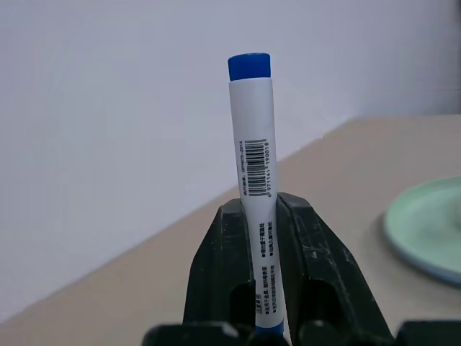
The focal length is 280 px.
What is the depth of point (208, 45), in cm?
55.8
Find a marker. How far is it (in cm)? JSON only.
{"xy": [250, 84], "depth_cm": 8.0}
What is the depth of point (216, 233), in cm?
7.6
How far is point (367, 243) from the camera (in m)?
0.363
